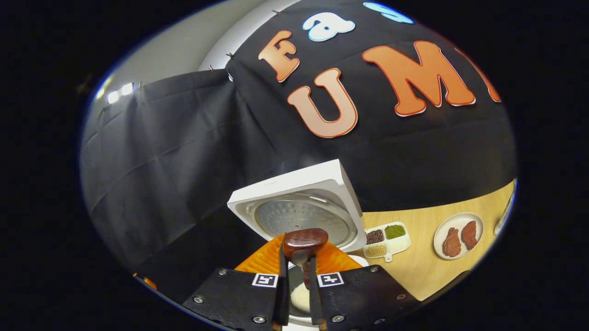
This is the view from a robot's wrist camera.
How far from the camera would you say the spot at 196,77 is?
A: 17.8 cm
B: 9.1 cm
C: 34.8 cm
D: 67.8 cm
D
the depth at the spot at 379,89?
A: 39.1 cm
B: 3.8 cm
C: 8.2 cm
D: 17.9 cm
A
The spot at 273,94 vs the spot at 289,156: is the first one nearer the camera?
A: No
B: Yes
B
